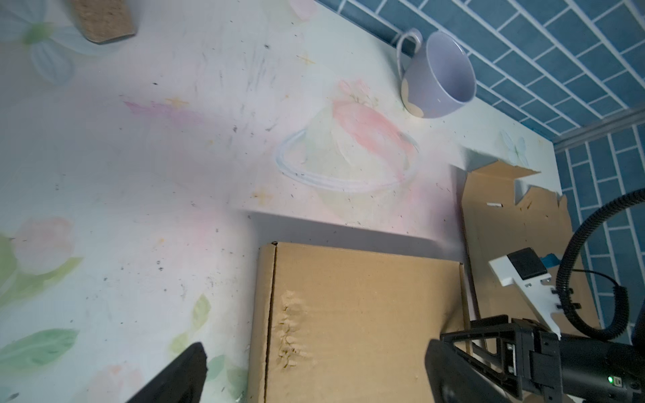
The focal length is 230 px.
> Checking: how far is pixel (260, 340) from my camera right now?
approximately 212 mm
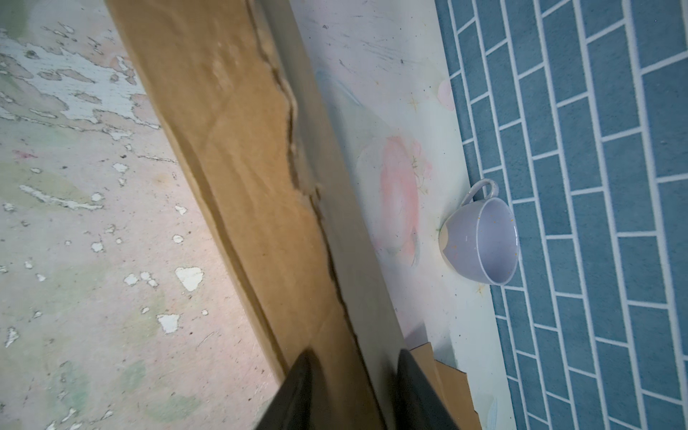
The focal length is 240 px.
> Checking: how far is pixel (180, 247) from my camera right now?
approximately 206 mm
